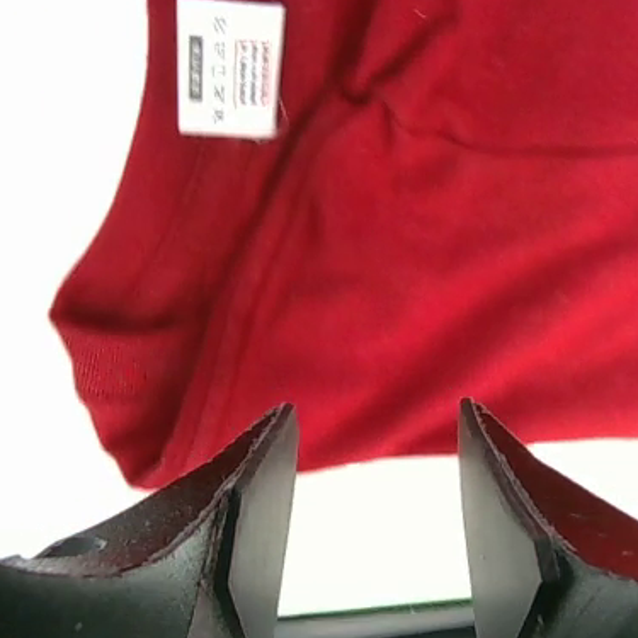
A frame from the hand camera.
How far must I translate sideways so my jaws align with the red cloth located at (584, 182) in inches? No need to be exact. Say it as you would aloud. Right two inches.
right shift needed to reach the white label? No.
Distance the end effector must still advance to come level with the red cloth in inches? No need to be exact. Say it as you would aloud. Two inches.
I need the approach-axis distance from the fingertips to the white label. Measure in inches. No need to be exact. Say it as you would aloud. Two inches.
